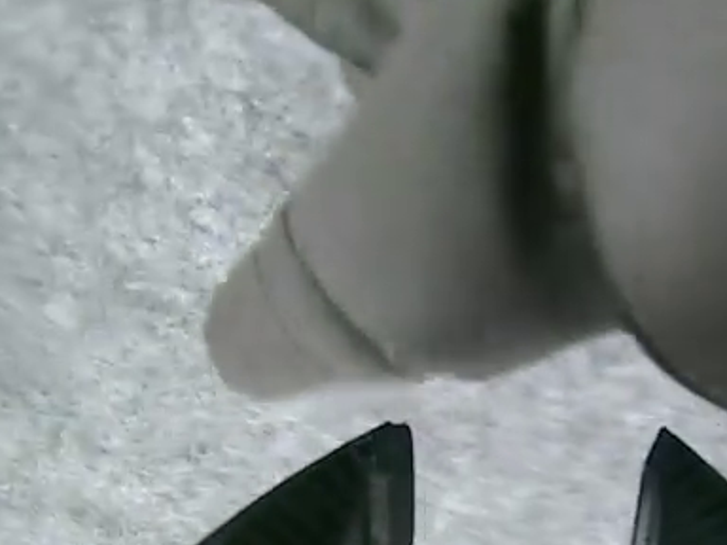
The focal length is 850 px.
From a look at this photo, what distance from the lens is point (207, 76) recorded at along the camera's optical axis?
0.460 feet

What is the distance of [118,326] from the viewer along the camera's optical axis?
16.8 centimetres

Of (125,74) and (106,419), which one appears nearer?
(125,74)

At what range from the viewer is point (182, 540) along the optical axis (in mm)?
198

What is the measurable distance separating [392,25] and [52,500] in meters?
0.131

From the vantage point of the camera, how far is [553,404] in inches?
6.37

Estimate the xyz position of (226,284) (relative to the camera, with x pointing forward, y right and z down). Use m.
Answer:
(0.158, -0.024, 0.002)

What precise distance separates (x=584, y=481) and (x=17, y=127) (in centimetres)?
12.3

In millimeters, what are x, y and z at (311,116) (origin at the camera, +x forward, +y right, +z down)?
(140, -8, -25)

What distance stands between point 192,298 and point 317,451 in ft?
0.137

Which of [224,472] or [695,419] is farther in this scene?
[224,472]

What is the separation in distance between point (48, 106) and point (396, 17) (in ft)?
0.195

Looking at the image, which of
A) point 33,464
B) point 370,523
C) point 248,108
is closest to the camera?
point 370,523

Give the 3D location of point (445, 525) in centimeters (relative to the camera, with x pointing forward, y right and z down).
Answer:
(18.3, 1.8, 5.5)

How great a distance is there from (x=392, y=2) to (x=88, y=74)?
50 mm

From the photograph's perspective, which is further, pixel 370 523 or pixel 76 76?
pixel 76 76

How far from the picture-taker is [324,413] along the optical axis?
17.2cm

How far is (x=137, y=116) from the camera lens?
146 mm

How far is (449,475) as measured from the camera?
17.6 centimetres

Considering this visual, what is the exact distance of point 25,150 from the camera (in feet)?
0.500

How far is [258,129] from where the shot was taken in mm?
143

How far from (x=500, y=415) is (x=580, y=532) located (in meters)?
0.037

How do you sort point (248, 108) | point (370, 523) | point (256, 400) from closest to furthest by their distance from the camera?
point (370, 523), point (248, 108), point (256, 400)
